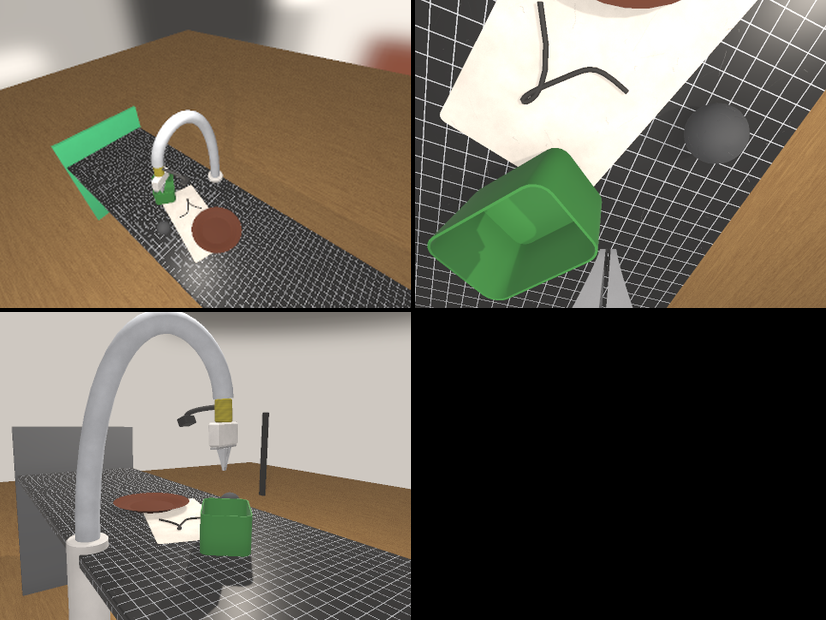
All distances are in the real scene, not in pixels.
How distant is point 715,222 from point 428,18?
430 mm

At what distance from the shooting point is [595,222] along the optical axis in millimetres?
263

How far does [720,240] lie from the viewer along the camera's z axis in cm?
119.5

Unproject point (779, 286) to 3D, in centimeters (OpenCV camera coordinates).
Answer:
(94.2, 79.4, 135.6)

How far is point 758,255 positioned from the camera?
1.245 metres

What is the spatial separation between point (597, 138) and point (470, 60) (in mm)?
162

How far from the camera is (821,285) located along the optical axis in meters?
1.359

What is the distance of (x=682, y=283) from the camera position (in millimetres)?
400

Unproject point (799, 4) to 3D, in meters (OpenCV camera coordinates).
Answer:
(0.182, -0.153, 0.233)

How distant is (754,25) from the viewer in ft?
0.787

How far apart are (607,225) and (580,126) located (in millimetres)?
158

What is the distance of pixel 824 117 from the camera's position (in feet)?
3.066

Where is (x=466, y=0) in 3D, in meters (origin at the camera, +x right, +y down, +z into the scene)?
(-0.152, -0.151, 0.224)

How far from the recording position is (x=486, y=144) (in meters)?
0.286

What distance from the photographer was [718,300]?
1.393 meters
